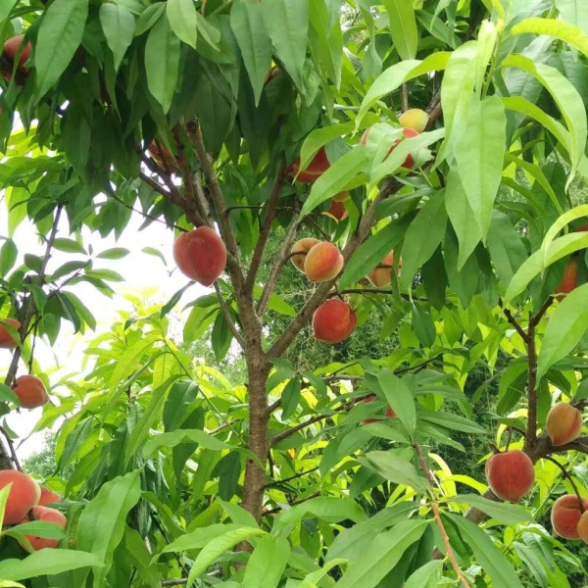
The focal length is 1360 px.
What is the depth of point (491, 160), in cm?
112.5
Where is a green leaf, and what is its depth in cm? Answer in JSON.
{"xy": [482, 157], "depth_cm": 112.7}
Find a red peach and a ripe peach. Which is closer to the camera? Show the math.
Red peach: at (200, 255), depth ~ 179.0 cm
Ripe peach: at (405, 134), depth ~ 150.5 cm
Compare the depths: 150.5 < 179.0
Closer: ripe peach
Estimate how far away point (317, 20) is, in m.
1.375
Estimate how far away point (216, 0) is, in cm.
146.6
